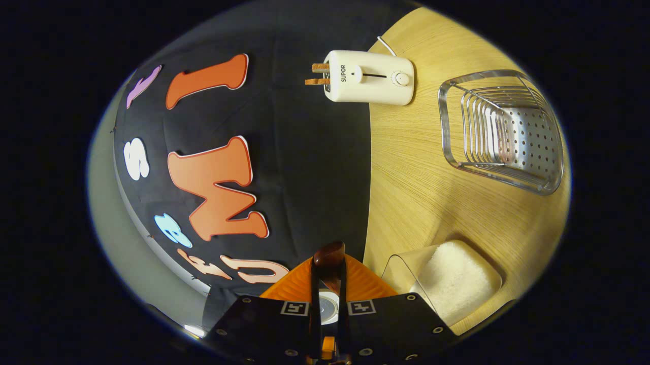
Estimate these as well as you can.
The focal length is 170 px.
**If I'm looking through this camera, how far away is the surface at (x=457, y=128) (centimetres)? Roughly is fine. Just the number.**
17

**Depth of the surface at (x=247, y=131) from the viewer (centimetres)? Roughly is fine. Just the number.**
38

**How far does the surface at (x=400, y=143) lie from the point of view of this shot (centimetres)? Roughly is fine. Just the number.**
34

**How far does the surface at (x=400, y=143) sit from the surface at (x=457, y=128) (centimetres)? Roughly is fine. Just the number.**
18

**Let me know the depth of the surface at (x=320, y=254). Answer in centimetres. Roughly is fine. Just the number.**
12

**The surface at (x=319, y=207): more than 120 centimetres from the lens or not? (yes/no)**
no

